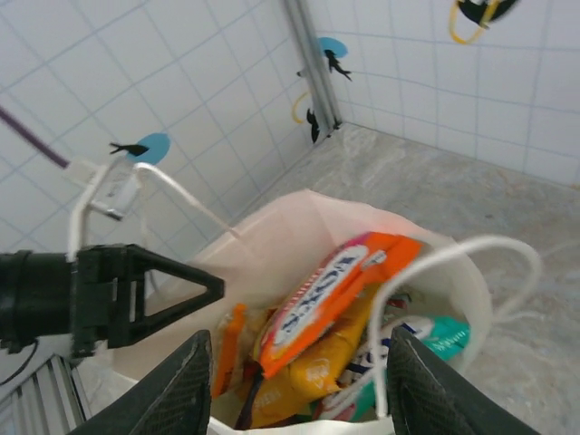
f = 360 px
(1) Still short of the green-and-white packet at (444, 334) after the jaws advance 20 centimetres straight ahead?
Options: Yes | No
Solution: No
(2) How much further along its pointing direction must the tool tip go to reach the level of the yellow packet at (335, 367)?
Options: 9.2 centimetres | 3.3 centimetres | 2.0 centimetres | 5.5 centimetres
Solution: 9.2 centimetres
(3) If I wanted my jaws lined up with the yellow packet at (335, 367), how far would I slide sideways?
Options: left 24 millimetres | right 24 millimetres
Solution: right 24 millimetres
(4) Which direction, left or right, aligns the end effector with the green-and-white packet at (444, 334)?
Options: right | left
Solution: right
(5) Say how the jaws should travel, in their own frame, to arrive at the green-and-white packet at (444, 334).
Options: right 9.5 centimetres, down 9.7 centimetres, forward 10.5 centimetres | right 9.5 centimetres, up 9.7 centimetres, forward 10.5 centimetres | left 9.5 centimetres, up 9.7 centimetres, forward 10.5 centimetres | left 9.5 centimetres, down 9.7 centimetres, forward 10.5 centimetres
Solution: right 9.5 centimetres, down 9.7 centimetres, forward 10.5 centimetres
